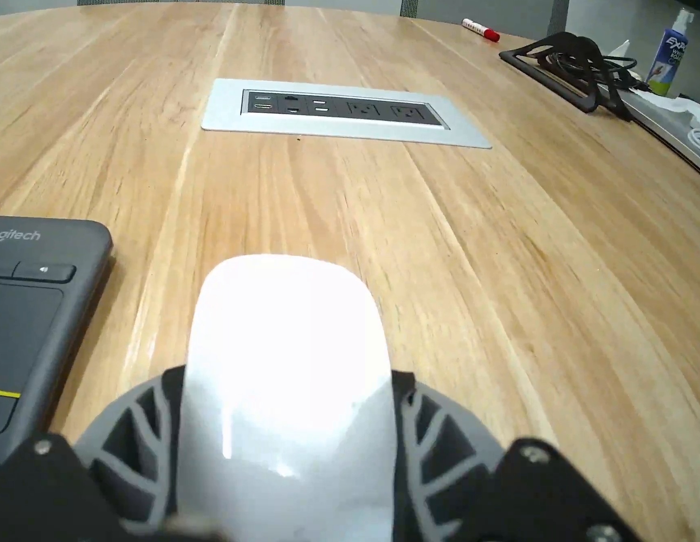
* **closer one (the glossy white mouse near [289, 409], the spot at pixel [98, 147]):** the glossy white mouse near [289, 409]
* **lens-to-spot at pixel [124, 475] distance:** 7 cm
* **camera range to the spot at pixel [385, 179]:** 28 cm
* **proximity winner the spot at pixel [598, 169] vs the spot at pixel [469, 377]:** the spot at pixel [469, 377]
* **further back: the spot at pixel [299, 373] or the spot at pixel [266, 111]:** the spot at pixel [266, 111]
